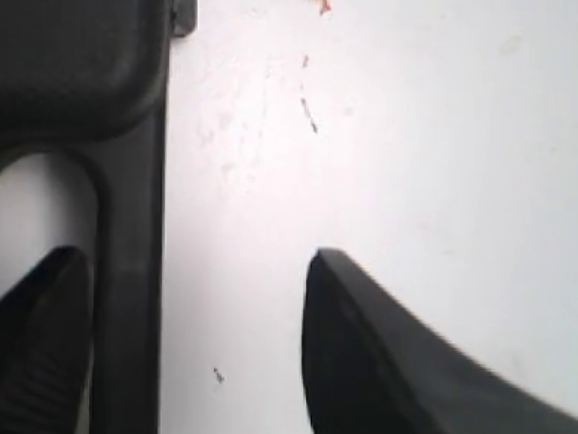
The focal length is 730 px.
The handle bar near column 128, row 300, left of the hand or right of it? left
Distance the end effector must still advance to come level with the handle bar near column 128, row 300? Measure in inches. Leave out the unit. 0.9
